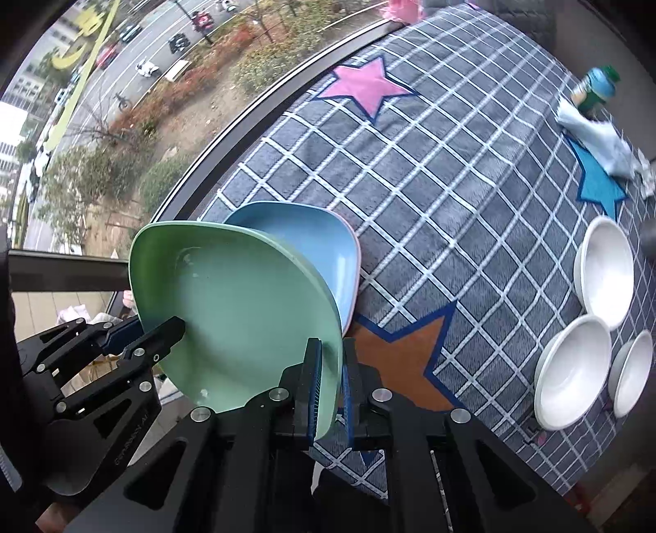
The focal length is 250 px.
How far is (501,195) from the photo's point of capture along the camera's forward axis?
8.41 inches

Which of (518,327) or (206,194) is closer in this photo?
(518,327)

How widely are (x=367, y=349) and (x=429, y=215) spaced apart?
0.144 m

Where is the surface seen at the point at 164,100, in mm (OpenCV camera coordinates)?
(-1549, -1676, 1512)

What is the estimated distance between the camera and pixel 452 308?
22.4cm

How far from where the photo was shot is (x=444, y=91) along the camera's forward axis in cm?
22.4

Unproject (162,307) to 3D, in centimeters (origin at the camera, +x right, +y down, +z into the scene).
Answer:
(-11.5, 1.9, 14.4)

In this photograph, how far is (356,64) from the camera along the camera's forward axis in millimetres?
234

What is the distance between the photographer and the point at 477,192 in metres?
0.220

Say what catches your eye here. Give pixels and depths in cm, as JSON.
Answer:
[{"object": "blue plate", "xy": [312, 238], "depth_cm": 23.2}, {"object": "checked cloth", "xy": [472, 213], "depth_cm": 22.0}]

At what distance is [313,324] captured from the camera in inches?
5.18

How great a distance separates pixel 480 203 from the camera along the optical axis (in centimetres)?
21.8

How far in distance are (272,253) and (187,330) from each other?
88 mm

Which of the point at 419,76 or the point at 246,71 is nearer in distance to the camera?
the point at 419,76

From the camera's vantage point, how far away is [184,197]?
0.695 meters

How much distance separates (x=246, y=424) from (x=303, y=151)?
259mm

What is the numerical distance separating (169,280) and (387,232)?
193 millimetres

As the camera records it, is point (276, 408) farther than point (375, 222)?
No
